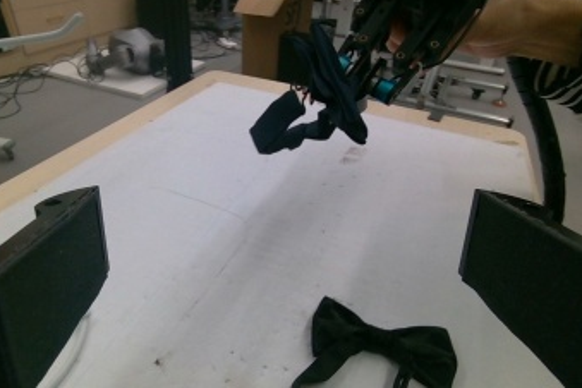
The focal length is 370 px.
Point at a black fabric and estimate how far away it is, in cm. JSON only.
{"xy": [416, 345], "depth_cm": 26.0}
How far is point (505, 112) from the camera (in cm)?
208.2
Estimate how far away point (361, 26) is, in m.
0.270
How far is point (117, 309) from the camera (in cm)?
29.3
